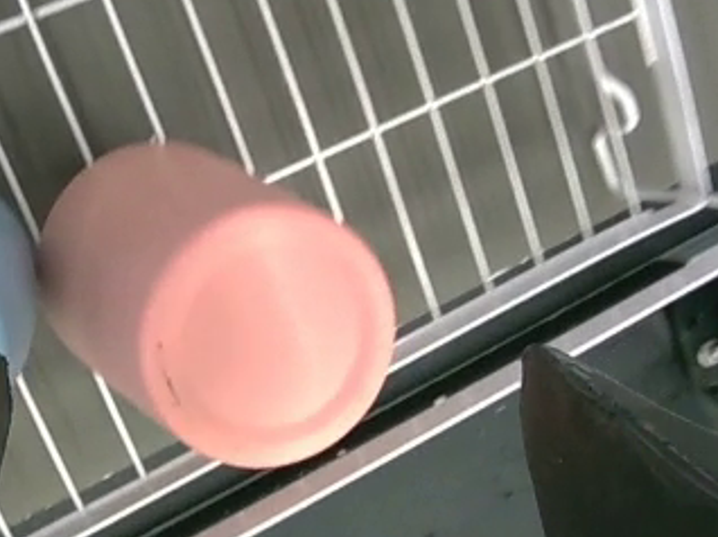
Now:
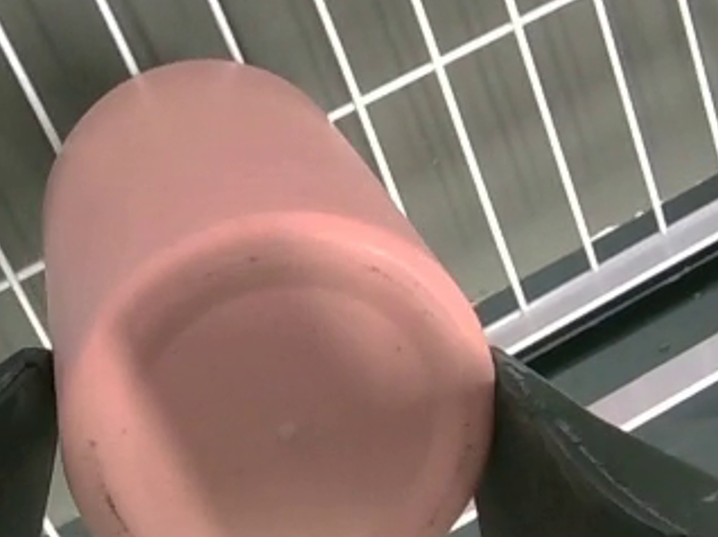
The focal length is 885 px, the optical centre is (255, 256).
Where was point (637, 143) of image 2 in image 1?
[522, 204]
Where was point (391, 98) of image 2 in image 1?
[341, 155]
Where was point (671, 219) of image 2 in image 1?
[547, 257]
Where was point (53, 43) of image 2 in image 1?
[83, 106]
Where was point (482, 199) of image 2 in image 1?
[405, 242]
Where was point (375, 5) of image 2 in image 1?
[326, 90]
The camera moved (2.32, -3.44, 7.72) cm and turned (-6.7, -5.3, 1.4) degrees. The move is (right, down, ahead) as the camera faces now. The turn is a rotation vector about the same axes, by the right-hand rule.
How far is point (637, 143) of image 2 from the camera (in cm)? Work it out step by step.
In image 1: (522, 204)
Lens distortion: small
With the camera's turn undone = (522, 204) rotated by (6.7, 5.3, -1.4) degrees = (616, 87)
Parallax in y = 87 - 143 = -56 px
Pixels from centre = 87 - 256 = -169 px
Depth = (focal length * move down - pixels from centre * move ahead) / parallax = (885 * (-3.44) - (-169) * 7.72) / (-56) = (-3044.4 - (-1304.68)) / (-56) = -1739.72 / (-56) = 31.1 cm
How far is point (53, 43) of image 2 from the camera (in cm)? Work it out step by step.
In image 1: (83, 106)
Lens distortion: small
With the camera's turn undone = (83, 106) rotated by (6.7, 5.3, -1.4) degrees = (158, 3)
Parallax in x = 158 - 53 = 105 px
Pixels from centre = 158 - 255 = -97 px
Depth = (focal length * move right - pixels from centre * move ahead) / parallax = (885 * 2.32 - (-97) * 7.72) / 105 = (2053.2 - (-748.84)) / 105 = 2802.04 / 105 = 26.7 cm
